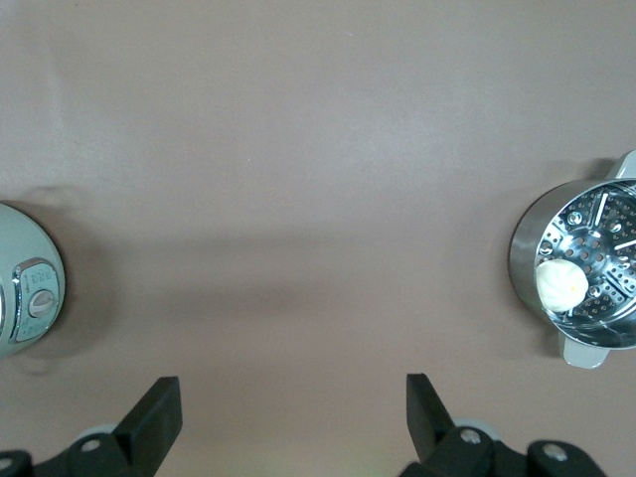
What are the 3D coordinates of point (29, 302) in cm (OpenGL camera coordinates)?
(-40.6, -8.7, -53.1)

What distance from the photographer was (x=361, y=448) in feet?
2.132

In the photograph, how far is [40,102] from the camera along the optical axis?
0.593 m

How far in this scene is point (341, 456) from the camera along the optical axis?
2.144 feet

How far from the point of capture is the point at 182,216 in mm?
608

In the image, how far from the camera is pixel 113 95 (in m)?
0.587

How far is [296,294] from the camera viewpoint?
618mm

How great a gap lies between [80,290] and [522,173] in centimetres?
72.7

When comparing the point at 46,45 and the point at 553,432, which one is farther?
the point at 553,432

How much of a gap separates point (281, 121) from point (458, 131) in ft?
0.871

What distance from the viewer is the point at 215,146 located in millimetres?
591

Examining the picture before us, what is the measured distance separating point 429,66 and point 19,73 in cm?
62.5

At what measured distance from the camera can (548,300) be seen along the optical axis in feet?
1.828

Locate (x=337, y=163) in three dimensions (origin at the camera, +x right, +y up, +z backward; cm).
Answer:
(2.6, 11.7, -58.6)

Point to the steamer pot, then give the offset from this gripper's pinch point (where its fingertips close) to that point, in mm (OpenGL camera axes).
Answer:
(589, 259), offset (426, 29, -424)

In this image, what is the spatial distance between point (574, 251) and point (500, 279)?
0.120 metres

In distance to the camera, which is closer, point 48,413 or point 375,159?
point 375,159
